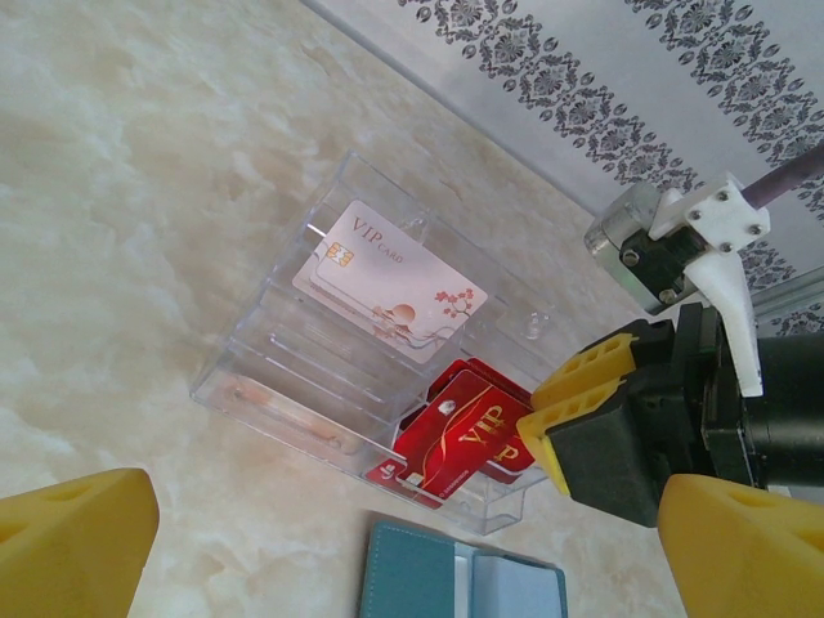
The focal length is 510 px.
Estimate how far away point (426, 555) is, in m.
0.274
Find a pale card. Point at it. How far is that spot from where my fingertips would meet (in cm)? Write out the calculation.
Where the fingertips would meet: at (407, 498), depth ~ 9.4 cm
Pale card: at (386, 276), depth ~ 25.0 cm
Ahead = object depth - fingertip depth = 25.0 - 9.4 = 15.6 cm
Right of the fingertips ~ -0.9 cm
Down from the fingertips ~ -5.3 cm
Straight-line distance = sqrt(ahead**2 + right**2 + down**2) = sqrt(15.6**2 + (-0.9)**2 + (-5.3)**2) = 16.5 cm
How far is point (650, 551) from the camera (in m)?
0.417
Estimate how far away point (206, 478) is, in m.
0.231
